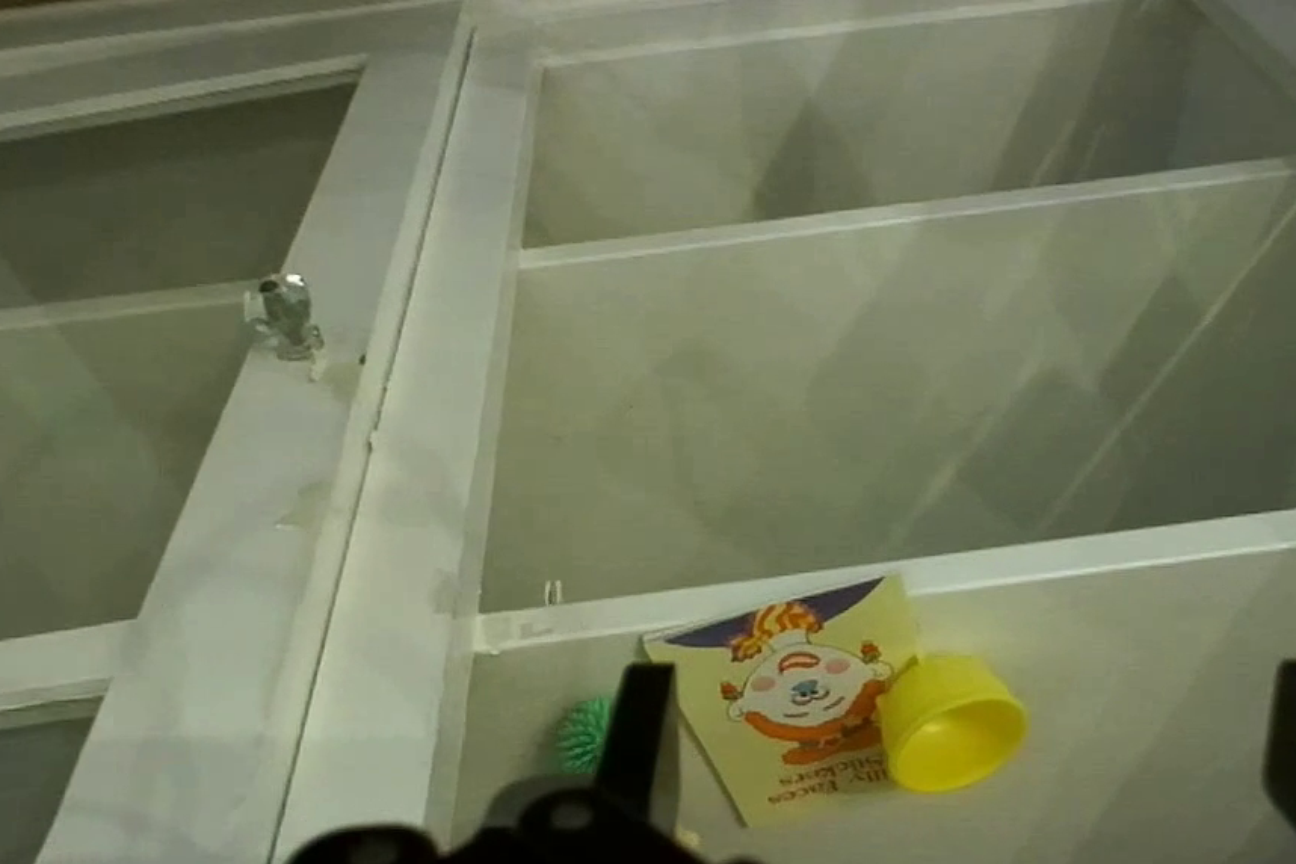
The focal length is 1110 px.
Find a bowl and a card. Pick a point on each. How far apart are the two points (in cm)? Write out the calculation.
Bowl: at (937, 715), depth ≈ 42.4 cm
Card: at (790, 686), depth ≈ 45.7 cm
Offset across the image ≈ 5.6 cm
Depth offset = 45.7 - 42.4 = 3.3 cm
Total distance = √(offset across the image² + depth offset²) = √(5.6² + 3.3²) = 6.5 cm
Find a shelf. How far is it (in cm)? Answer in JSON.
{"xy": [1136, 816], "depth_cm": 56.6}
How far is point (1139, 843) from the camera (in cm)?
58.6
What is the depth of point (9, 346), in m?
0.623
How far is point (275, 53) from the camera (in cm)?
80.3
